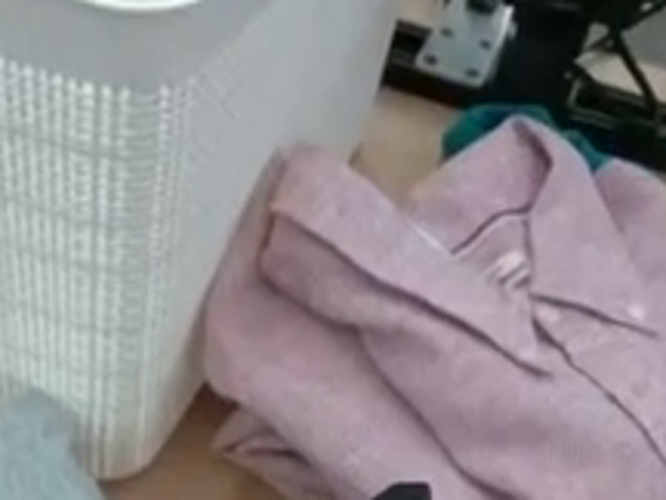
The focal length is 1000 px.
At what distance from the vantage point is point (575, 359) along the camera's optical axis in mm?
413

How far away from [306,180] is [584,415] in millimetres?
145

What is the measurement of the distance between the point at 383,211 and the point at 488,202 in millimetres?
91

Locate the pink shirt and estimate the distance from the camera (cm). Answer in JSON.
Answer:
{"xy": [513, 378], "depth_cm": 38.5}

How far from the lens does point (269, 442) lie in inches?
16.32

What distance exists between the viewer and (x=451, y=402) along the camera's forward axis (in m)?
0.383

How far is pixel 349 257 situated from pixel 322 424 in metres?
0.066

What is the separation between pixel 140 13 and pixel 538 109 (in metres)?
0.475

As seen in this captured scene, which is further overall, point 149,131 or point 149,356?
point 149,356

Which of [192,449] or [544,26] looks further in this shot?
[544,26]

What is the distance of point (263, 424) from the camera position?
412 millimetres

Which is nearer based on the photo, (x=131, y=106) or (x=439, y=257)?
(x=131, y=106)

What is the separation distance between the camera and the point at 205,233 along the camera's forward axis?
0.380 meters

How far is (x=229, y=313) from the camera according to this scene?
1.339 feet

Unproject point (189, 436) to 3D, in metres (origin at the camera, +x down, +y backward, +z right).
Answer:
(0.081, -0.449, -0.060)

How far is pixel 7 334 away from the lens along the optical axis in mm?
375

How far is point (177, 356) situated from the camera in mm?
404

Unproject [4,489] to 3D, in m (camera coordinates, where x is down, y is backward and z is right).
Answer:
(0.079, -0.348, -0.105)
